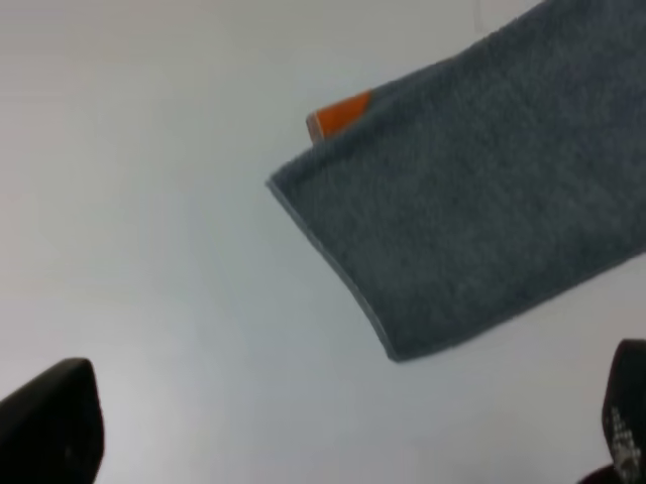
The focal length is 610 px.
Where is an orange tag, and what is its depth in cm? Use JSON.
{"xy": [340, 113], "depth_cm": 37.5}
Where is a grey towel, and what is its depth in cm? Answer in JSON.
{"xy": [474, 193], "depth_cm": 36.2}
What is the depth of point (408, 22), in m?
0.403
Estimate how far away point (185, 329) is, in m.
0.333
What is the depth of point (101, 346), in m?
0.332
